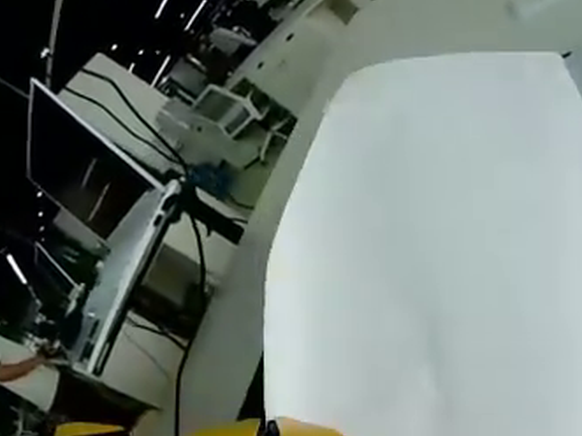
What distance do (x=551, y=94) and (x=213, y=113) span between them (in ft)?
10.757

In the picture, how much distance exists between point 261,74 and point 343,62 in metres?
2.201

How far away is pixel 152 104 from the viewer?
4.105 meters

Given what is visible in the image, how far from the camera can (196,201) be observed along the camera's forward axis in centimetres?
62.1

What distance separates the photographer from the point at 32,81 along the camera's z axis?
0.368 meters

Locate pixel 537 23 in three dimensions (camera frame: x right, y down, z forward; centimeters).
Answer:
(25.0, -20.3, 27.6)

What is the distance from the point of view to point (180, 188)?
465 mm

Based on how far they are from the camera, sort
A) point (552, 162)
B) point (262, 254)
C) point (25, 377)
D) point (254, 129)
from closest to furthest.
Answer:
point (552, 162) → point (262, 254) → point (25, 377) → point (254, 129)

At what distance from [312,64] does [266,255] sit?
2321 millimetres

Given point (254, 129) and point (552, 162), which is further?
point (254, 129)

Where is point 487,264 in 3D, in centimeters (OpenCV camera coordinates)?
(10.1, 2.1, 17.0)

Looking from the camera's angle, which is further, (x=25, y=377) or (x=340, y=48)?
(x=25, y=377)

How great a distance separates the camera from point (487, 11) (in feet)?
1.208

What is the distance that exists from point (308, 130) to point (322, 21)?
2.204 meters

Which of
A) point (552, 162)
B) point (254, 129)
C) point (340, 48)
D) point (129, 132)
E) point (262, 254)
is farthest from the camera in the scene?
point (129, 132)

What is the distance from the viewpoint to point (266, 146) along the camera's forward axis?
11.106ft

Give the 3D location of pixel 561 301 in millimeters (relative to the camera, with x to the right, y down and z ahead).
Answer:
(129, 34, 138)

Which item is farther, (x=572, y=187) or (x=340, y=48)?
(x=340, y=48)

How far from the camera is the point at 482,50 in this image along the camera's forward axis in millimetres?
332

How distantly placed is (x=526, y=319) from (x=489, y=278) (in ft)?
0.094

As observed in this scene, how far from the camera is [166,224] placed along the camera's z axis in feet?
1.461

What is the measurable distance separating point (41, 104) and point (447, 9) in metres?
0.596

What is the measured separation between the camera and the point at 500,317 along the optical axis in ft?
0.511
